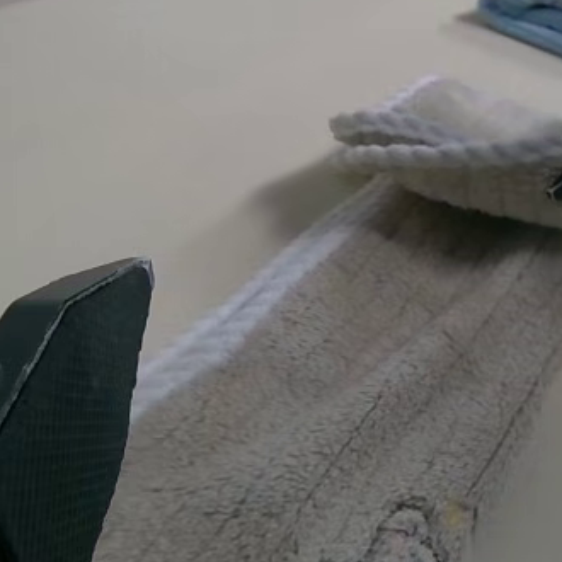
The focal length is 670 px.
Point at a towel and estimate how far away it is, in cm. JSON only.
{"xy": [329, 433], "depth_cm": 19.2}
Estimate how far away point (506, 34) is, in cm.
57.2
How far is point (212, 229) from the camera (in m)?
0.278
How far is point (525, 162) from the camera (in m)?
0.257
